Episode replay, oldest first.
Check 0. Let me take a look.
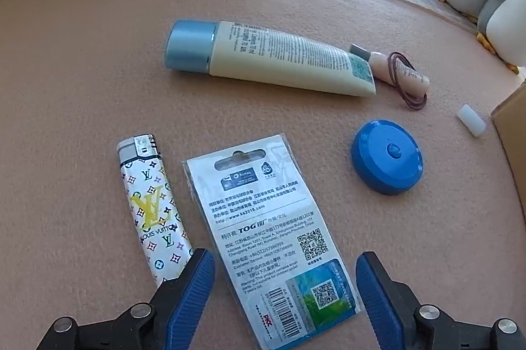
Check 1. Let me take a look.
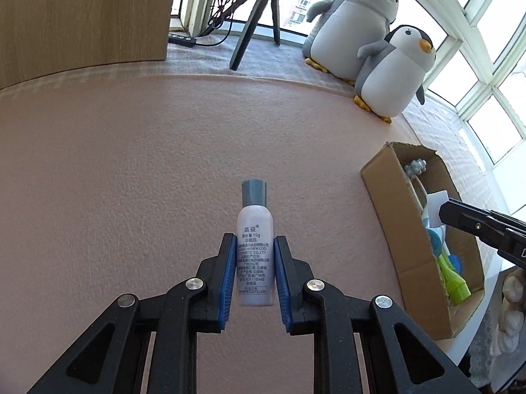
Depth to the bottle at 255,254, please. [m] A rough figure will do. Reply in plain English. 0.11 m.
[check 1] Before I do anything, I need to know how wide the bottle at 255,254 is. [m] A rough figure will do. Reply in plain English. Maybe 0.02 m.
